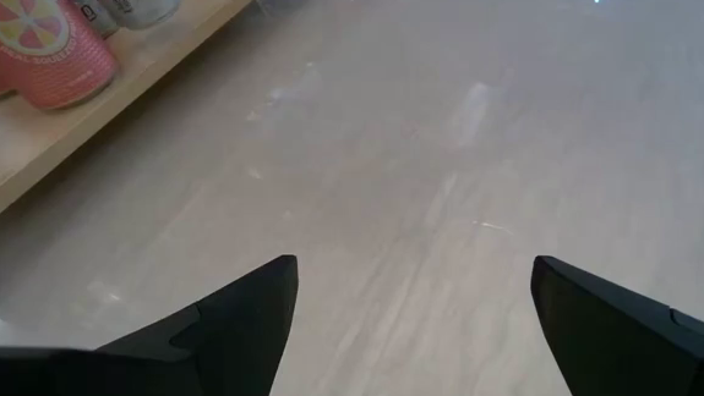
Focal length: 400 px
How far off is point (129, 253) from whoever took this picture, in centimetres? Roughly 24.3 cm from the viewpoint.
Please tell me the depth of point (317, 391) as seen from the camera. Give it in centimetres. It's 16.3 cm away.
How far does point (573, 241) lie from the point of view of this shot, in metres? 0.176 m, roughly.
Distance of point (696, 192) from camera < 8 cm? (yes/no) No.
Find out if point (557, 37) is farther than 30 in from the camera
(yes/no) No.
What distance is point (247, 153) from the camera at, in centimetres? 27.7 cm from the camera.
